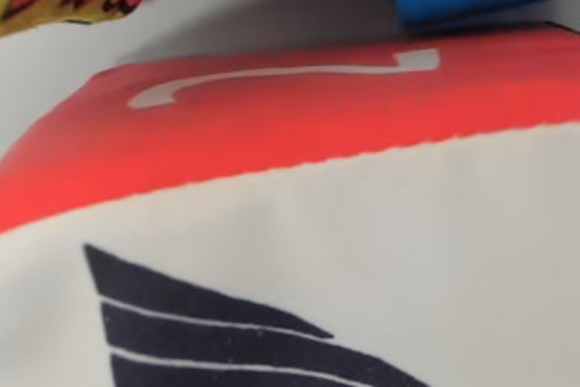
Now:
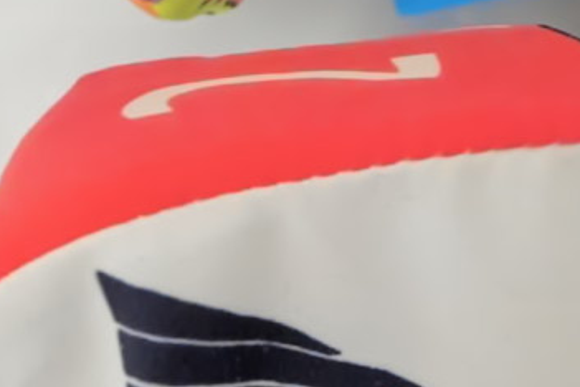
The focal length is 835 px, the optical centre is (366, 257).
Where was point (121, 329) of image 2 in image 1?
moved
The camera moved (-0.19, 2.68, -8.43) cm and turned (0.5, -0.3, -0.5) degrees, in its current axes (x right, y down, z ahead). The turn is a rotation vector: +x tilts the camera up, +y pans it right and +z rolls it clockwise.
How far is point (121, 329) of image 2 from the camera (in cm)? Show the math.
Match in image 1: it moved, so can't triangulate
Depth ~ 8.4 cm
